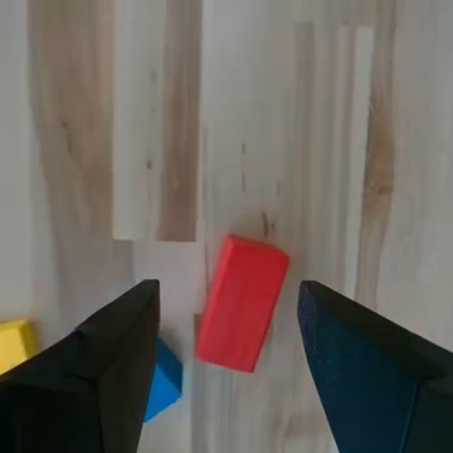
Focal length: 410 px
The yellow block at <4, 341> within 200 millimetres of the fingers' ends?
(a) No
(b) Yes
b
